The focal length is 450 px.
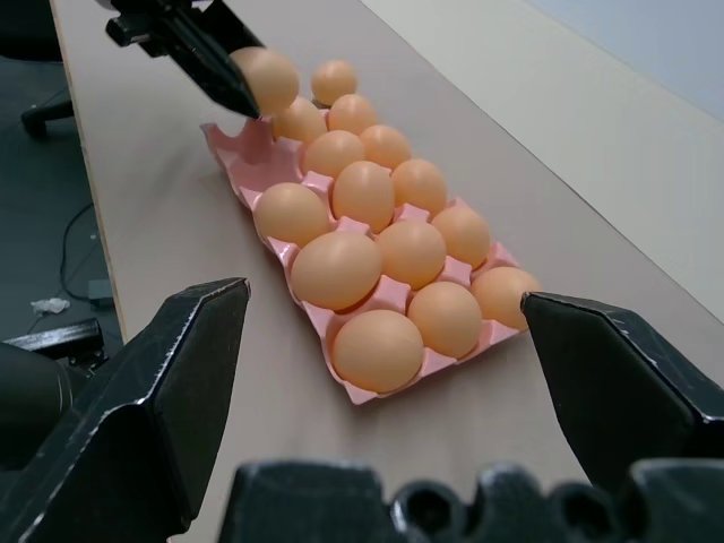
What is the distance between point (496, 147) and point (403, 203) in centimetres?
19.1

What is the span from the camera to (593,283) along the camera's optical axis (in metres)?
0.318

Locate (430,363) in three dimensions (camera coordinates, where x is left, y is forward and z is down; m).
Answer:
(-0.035, 0.213, 0.045)

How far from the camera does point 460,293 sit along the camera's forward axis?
0.228m

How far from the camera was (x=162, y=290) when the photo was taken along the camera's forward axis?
0.246 m

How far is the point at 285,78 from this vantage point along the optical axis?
28.4 cm

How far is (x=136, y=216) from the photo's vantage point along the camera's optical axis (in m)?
0.281

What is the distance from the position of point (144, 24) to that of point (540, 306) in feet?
0.914

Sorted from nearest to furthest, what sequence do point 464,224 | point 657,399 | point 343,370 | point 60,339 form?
point 657,399 → point 343,370 → point 464,224 → point 60,339

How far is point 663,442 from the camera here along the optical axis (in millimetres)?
62

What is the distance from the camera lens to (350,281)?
223mm

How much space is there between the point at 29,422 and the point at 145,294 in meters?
0.207

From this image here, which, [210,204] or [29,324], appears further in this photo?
[29,324]

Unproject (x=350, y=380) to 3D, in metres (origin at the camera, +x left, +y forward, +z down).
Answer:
(0.003, 0.204, 0.051)

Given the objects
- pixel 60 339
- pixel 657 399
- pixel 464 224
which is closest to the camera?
pixel 657 399

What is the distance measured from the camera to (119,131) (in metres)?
0.338

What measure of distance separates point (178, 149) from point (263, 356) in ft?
0.635

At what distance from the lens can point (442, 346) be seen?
219mm

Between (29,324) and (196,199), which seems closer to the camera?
(196,199)

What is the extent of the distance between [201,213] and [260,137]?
0.220ft

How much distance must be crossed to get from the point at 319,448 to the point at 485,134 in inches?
14.00

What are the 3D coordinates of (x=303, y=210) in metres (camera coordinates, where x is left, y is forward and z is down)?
(0.029, 0.248, -0.032)

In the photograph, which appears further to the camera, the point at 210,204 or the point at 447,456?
the point at 210,204
